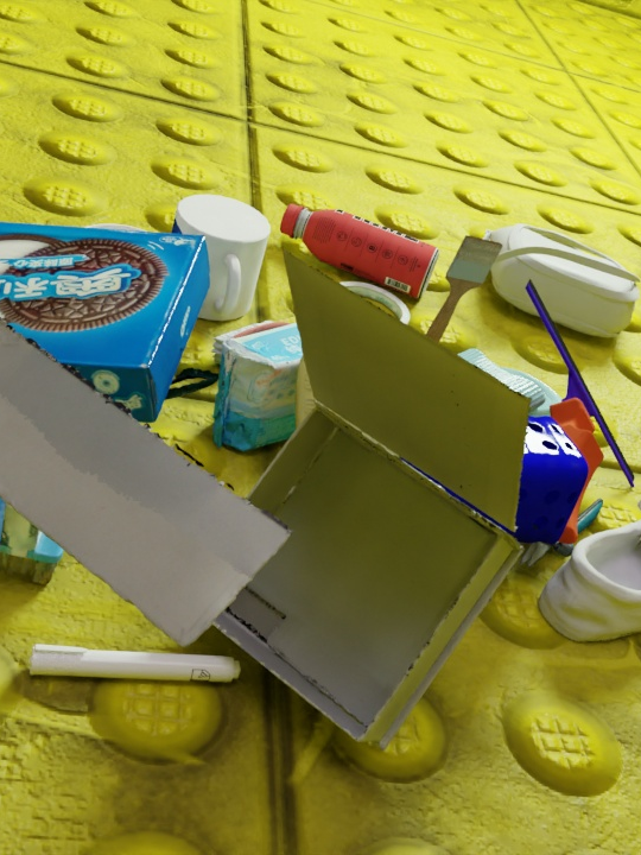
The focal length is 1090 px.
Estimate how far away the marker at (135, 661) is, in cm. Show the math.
Edge pixels: (29, 659), (240, 669)
Physical size across the view: about 13.5 cm
Size in the image = sqrt((240 - 29)^2 + (669 - 659)^2) = 211 px
Distance = focal length * physical size / size in the image = 1090 * 13.5 / 211 = 69.7 cm
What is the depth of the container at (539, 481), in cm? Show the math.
Edge pixels: (422, 473), (587, 466)
Physical size across the view: about 12.7 cm
Size in the image = sqrt((587 - 422)^2 + (473 - 466)^2) = 165 px
Distance = focal length * physical size / size in the image = 1090 * 12.7 / 165 = 83.9 cm
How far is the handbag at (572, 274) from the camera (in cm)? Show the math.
Edge pixels: (485, 238), (639, 295)
Physical size across the view: about 20.0 cm
Size in the image = sqrt((639 - 485)^2 + (295 - 238)^2) = 164 px
Distance = focal length * physical size / size in the image = 1090 * 20.0 / 164 = 132.9 cm
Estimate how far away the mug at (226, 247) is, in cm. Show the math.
Edge pixels: (219, 194), (219, 321)
Physical size across the view: about 12.3 cm
Size in the image = 321 - 194 = 127 px
Distance = focal length * physical size / size in the image = 1090 * 12.3 / 127 = 105.6 cm
